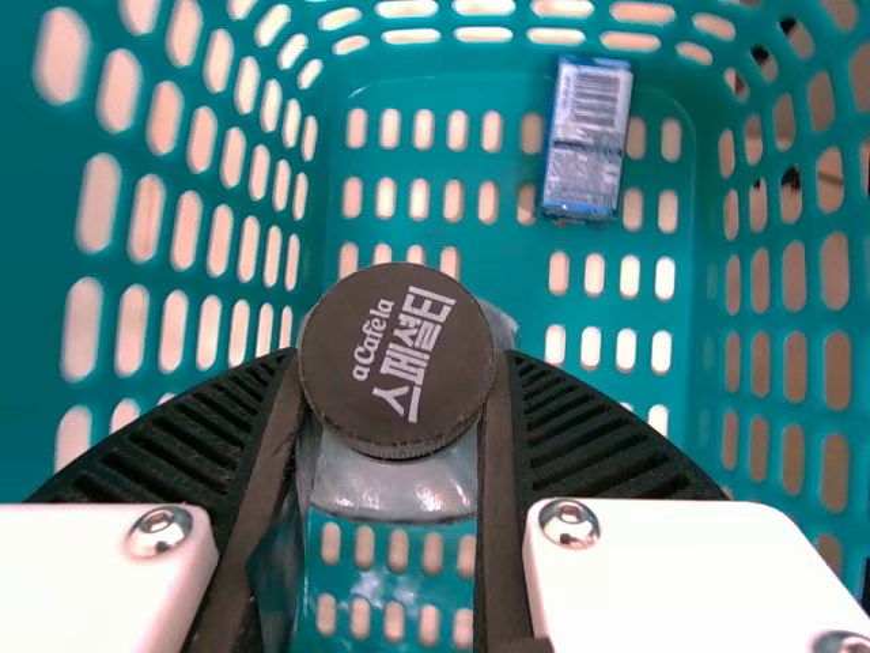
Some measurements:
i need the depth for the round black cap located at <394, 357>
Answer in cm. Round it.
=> 11 cm
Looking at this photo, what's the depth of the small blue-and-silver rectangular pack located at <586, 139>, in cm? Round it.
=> 25 cm
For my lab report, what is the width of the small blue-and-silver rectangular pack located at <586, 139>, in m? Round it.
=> 0.04 m
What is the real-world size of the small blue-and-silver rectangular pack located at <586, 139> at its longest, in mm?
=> 77 mm
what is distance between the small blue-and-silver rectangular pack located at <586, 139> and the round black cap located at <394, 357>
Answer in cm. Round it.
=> 19 cm
